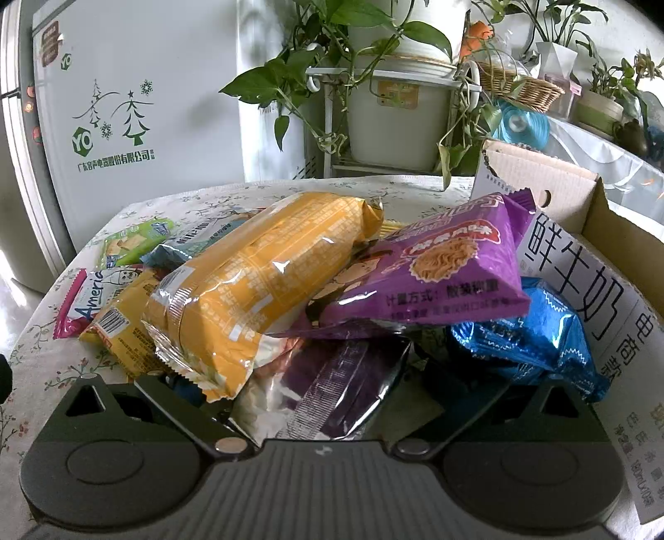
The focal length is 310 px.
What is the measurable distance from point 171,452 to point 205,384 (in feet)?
0.139

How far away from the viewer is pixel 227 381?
91 mm

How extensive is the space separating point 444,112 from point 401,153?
12.8 cm

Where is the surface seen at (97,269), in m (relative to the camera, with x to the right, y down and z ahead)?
(-0.185, -0.012, 0.205)

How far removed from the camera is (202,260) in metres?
0.118

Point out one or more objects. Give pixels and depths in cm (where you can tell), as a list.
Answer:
- cardboard box (589,258)
- blue foil bag (523,337): 9.5 cm

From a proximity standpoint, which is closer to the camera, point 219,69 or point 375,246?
point 375,246

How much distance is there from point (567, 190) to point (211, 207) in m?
0.394

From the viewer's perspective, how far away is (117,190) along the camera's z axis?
0.429 m

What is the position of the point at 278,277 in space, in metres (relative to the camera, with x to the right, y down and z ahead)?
(-0.016, -0.002, 0.114)

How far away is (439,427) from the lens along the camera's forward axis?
0.060 metres

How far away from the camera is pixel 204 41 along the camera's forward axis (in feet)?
0.878

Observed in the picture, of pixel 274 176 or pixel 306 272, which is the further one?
pixel 274 176

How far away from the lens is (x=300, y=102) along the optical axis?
409mm

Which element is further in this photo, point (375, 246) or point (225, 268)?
point (375, 246)

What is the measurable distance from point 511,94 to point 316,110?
368 millimetres

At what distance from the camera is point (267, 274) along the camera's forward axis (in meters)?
0.112

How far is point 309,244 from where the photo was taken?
12.4cm
